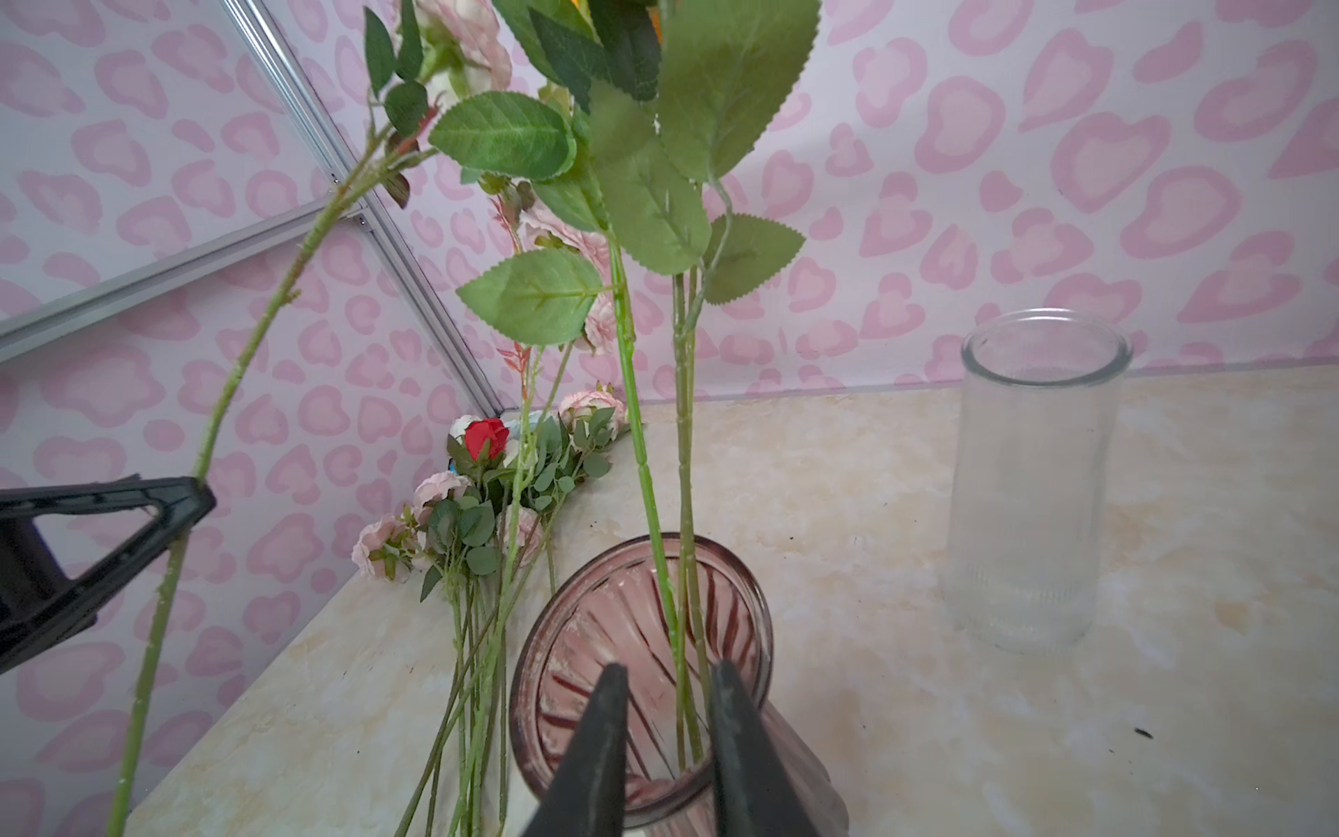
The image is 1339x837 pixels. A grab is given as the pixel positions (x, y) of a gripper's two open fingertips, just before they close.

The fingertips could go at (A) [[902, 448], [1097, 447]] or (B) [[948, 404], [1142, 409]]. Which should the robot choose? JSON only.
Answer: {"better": "B", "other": "slips"}

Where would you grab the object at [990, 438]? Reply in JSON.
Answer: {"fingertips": [[939, 400], [1154, 411]]}

